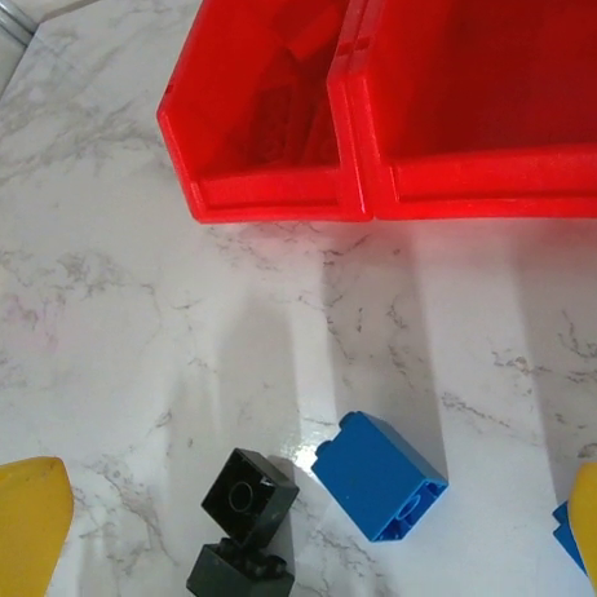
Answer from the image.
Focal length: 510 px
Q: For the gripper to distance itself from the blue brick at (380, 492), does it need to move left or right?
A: left
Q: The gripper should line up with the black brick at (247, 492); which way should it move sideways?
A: left
